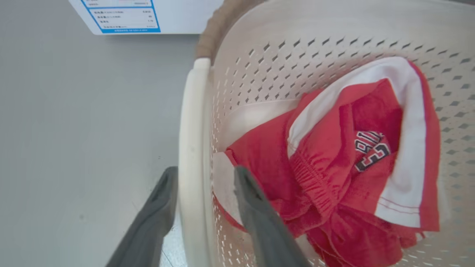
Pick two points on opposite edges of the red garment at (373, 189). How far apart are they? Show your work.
Actual span ≈ 16.9 cm
Endpoints: (310, 92), (410, 247)
Span in the image = sqrt((410 - 310)^2 + (247 - 92)^2) = 184 px
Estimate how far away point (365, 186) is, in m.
0.17
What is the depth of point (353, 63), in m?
0.18
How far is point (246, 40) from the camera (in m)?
0.14
